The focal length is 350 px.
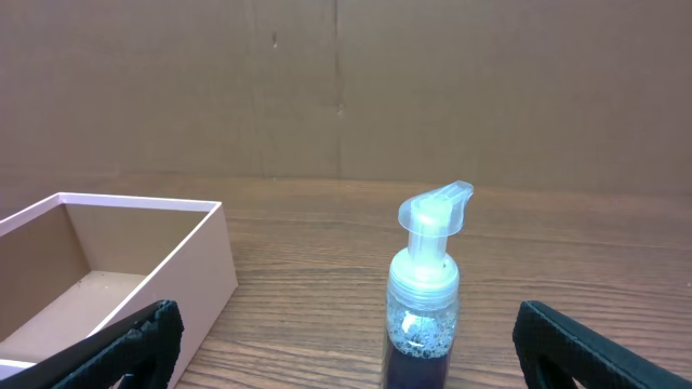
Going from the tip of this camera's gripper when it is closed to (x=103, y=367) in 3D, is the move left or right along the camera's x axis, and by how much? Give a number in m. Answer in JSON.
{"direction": "left", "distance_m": 0.046}

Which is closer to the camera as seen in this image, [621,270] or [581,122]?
[621,270]

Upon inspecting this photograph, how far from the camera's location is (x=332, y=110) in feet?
1.919

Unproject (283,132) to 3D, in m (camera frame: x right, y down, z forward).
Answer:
(-0.103, -0.106, 0.615)

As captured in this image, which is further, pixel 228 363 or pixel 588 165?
pixel 588 165

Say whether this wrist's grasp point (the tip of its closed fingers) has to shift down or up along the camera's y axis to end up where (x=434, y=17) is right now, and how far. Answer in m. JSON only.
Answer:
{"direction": "up", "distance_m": 0.287}

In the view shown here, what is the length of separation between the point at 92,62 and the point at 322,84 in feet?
1.343

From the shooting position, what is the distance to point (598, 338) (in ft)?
0.227

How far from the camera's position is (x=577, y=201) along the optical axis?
54.9 centimetres

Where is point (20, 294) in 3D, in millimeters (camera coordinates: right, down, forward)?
(-308, 97, 331)

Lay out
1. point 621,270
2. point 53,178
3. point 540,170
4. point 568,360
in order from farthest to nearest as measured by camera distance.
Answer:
point 53,178 → point 540,170 → point 621,270 → point 568,360

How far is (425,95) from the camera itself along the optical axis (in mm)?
553

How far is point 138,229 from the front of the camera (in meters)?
0.371

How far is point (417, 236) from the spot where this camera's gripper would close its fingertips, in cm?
10.5

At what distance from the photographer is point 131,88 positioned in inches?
24.30

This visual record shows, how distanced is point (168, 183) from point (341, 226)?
1.160ft

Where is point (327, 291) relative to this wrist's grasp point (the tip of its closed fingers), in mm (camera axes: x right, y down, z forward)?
(-17, 70, 280)

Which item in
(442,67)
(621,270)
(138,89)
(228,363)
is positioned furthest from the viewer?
(138,89)

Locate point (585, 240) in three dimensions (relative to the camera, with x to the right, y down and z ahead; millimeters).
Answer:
(314, 62, 450)

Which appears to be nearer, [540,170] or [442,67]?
[442,67]

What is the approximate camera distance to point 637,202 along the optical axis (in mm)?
542

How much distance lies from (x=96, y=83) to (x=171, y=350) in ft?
2.315

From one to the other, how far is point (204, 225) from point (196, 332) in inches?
3.66

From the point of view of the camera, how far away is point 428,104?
1.830 ft

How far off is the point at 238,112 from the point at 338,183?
0.702 feet

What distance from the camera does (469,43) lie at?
510 millimetres

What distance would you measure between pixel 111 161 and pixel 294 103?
0.404 m
